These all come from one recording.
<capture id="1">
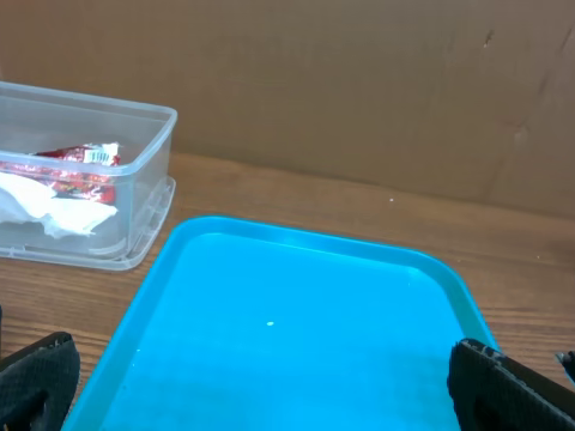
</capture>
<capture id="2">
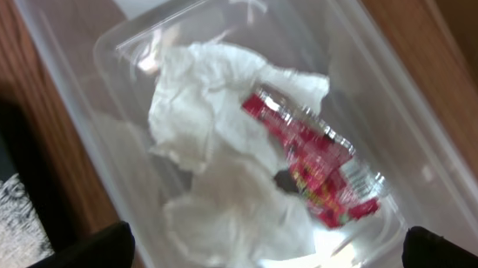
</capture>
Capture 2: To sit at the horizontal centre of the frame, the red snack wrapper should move left.
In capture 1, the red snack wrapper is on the left.
